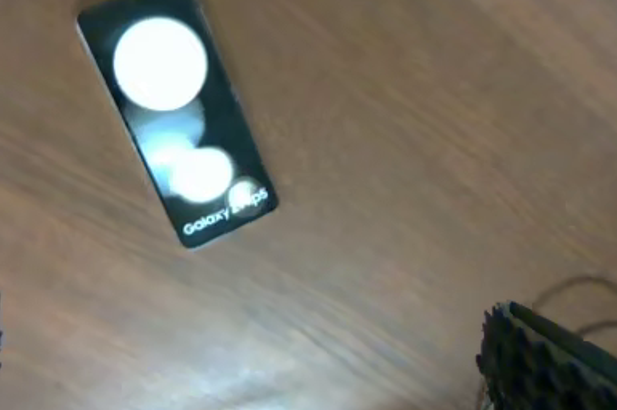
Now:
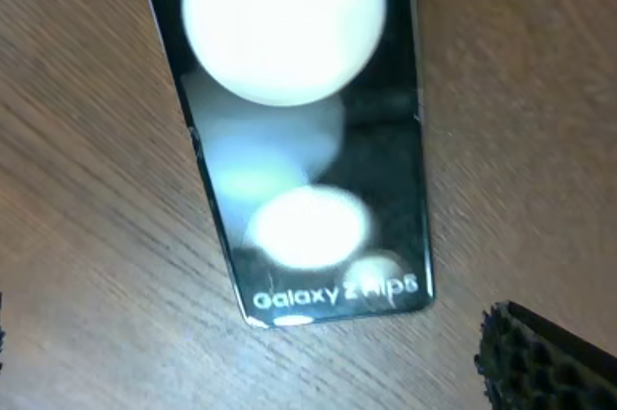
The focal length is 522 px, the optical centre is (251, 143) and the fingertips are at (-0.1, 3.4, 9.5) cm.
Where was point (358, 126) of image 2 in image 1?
[210, 110]
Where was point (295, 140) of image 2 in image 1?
[183, 125]
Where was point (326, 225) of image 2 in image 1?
[210, 168]
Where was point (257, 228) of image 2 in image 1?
[175, 181]
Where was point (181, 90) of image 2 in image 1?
[123, 114]
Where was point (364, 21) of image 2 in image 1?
[199, 61]
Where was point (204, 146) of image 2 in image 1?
[139, 141]
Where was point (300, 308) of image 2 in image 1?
[211, 227]
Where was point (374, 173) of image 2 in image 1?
[225, 134]
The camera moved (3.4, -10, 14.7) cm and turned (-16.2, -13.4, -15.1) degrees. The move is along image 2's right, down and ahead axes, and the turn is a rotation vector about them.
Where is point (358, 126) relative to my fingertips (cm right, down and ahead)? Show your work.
Same point in image 1: (210, 110)
Lens distortion: small
Corrected for the turn = (210, 110) rotated by (16.2, 13.4, 15.1) degrees = (365, -39)
Parallax in y = -39 - 126 = -165 px
Pixels from centre = -39 - 143 = -182 px
Depth = (focal length * move down - pixels from centre * move ahead) / parallax = (522 * (-10) - (-182) * 14.7) / (-165) = (-5220 - (-2675.4)) / (-165) = -2544.6 / (-165) = 15.4 cm
Right of the camera = (x - centre x) * depth / focal length = (358 - 251) * 15.4 / 522 = 3.2 cm
Down from the camera = (y - centre y) * depth / focal length = (126 - 143) * 15.4 / 522 = -0.5 cm
Offset = (right, down, depth) - fingertips = (3.2, -0.5, 15.4) - (-0.1, 3.4, 9.5) = (3.3, -3.9, 5.9) cm
If I closed now, would that point be between the fingertips? no
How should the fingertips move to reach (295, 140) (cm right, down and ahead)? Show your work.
Same point in image 1: (183, 125)
Lens distortion: small
Corrected for the turn = (183, 125) rotated by (16.2, 13.4, 15.1) degrees = (332, -29)
Parallax in y = -29 - 140 = -169 px
Pixels from centre = -29 - 143 = -172 px
Depth = (focal length * move down - pixels from centre * move ahead) / parallax = (522 * (-10) - (-172) * 14.7) / (-169) = (-5220 - (-2528.4)) / (-169) = -2691.6 / (-169) = 15.9 cm
Right of the camera = (x - centre x) * depth / focal length = (295 - 251) * 15.9 / 522 = 1.3 cm
Down from the camera = (y - centre y) * depth / focal length = (140 - 143) * 15.9 / 522 = -0.1 cm
Offset = (right, down, depth) - fingertips = (1.3, -0.1, 15.9) - (-0.1, 3.4, 9.5) = (1.4, -3.5, 6.4) cm
If I closed now, would that point be between the fingertips? no
